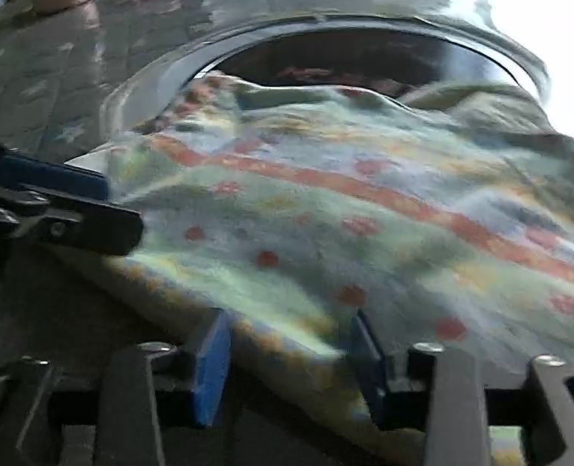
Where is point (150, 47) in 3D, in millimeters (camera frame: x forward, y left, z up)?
(453, 118, 158)

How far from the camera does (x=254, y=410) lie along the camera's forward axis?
170 mm

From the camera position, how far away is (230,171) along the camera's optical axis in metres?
0.242

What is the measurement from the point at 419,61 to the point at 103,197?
0.891 ft

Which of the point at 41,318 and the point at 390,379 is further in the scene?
the point at 41,318

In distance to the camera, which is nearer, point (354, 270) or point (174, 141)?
point (354, 270)

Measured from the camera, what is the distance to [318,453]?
0.154 m

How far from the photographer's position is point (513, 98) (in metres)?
0.282

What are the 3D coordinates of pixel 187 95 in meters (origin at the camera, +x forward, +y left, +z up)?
(0.315, 0.058, 0.079)

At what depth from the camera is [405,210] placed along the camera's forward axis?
0.677 feet

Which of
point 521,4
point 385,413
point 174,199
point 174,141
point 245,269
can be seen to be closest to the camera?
point 385,413

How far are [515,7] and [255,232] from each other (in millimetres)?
436

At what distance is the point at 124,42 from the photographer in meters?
0.472

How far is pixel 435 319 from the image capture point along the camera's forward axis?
0.556 ft

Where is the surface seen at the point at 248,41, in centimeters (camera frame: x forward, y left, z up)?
(45.4, 3.3, 16.2)

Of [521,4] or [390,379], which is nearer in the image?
[390,379]

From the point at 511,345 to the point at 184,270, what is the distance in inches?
4.56

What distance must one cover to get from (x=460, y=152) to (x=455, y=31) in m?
0.254

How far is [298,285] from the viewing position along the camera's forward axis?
0.192m

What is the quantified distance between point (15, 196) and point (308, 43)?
322 millimetres

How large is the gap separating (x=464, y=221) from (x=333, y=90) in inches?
4.80

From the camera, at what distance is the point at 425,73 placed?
376mm

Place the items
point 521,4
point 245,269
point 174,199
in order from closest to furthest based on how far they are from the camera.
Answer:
1. point 245,269
2. point 174,199
3. point 521,4
